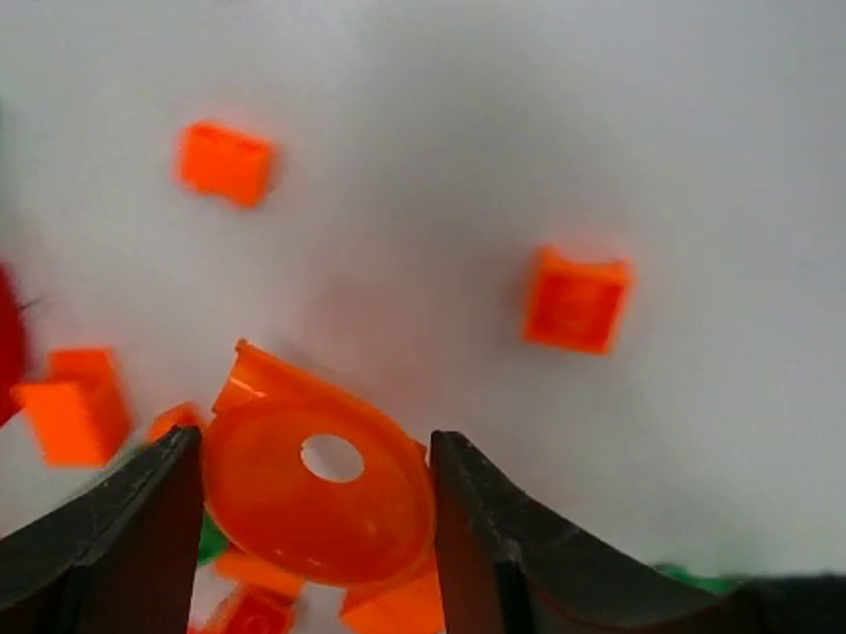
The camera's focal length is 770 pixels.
Looking at the gripper camera image, is the orange brick at pixel (75, 410) wider than 1.5 in? Reply YES or NO.
NO.
I need the small orange lego at pixel (573, 298) at the orange brick at pixel (75, 410). Do I move it left or right in the picture?
Left.
To put the small orange lego at pixel (573, 298) at the orange brick at pixel (75, 410), which way in the frame must it move? Answer with up or down.
Down.
